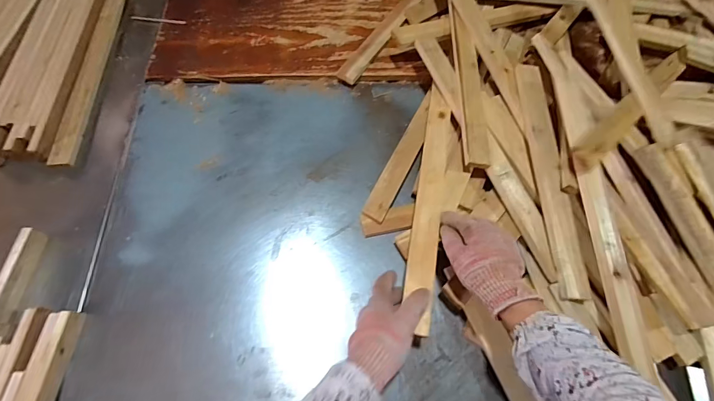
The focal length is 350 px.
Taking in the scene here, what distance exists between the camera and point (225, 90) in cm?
69.1

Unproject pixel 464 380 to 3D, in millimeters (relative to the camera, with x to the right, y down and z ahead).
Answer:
(156, 262, 532)

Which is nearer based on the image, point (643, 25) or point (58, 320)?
point (58, 320)

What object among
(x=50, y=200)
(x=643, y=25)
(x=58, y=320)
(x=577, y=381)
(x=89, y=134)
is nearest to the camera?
(x=577, y=381)

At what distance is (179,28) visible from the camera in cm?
73.1

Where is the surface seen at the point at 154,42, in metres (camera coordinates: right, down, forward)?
(-0.432, -0.338, 0.716)

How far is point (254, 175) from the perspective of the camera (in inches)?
24.83

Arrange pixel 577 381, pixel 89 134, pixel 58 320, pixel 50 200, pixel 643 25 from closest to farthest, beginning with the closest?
1. pixel 577 381
2. pixel 58 320
3. pixel 50 200
4. pixel 89 134
5. pixel 643 25

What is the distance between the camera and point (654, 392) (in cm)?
33.2

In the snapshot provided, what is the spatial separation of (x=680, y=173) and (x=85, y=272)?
0.964 metres

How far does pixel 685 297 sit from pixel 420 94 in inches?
20.88

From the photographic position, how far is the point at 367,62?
72.0 cm

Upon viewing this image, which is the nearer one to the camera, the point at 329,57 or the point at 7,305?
the point at 7,305

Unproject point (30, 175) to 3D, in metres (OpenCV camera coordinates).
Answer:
(-0.554, -0.044, 0.570)

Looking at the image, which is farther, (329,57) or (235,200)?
(329,57)

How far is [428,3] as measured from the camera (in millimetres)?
795

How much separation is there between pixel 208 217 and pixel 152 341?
0.651 feet

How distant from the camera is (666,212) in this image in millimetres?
596

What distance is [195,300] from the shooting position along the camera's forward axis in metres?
0.537

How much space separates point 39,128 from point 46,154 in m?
0.053

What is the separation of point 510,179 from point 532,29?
424mm

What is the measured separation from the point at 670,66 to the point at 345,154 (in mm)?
683

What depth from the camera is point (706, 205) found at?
0.581m
